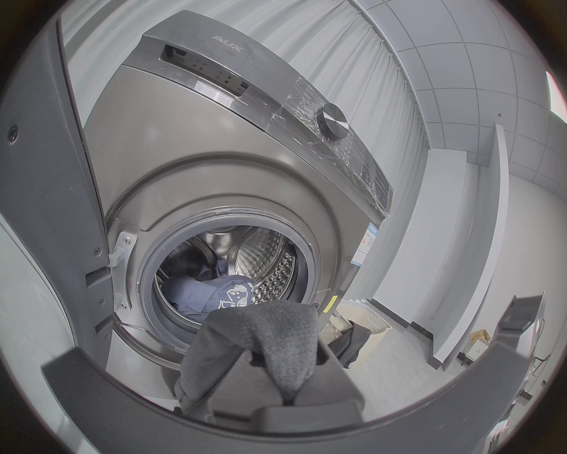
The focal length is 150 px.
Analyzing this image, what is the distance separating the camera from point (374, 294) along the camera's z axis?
2.05 m

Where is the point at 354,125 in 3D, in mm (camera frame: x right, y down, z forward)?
(523, -745, 952)

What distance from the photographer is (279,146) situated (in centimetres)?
19.3

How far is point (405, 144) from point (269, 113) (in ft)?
6.93

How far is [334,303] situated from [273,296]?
0.18 meters

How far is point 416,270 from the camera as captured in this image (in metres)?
1.73

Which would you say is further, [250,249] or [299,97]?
[250,249]

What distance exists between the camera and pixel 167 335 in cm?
19.6

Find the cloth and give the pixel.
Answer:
(266, 337)

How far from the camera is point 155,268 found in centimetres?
16.6

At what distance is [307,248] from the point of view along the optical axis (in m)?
0.28

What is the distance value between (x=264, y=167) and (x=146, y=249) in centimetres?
19.4

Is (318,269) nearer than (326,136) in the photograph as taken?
No

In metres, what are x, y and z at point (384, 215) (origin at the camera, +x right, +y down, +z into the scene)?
(0.269, -0.029, 0.363)

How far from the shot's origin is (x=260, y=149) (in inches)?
7.24

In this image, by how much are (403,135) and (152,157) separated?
224.0 cm

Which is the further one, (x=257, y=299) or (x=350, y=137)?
(x=257, y=299)

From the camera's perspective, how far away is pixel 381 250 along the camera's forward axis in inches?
66.22
